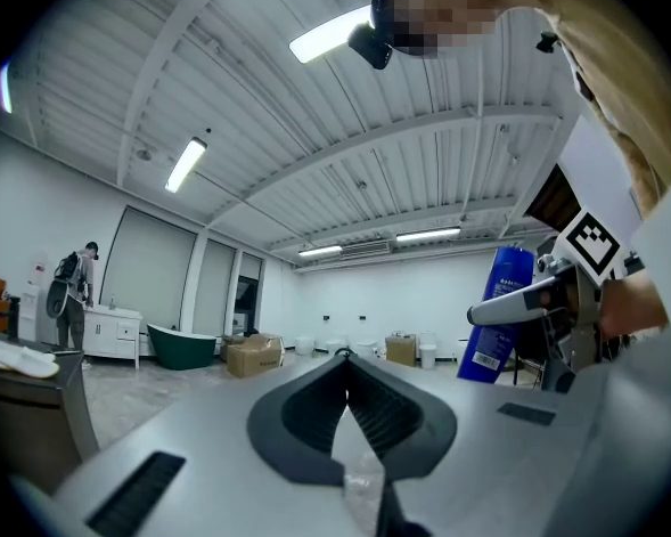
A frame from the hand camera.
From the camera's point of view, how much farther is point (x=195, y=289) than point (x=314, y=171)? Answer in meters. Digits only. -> 0.84
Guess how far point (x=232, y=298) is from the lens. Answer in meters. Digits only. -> 3.71
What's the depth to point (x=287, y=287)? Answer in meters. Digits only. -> 5.20
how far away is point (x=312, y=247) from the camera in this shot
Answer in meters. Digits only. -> 4.29
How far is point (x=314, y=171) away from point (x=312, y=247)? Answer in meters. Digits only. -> 2.31
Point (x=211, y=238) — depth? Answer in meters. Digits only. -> 3.40
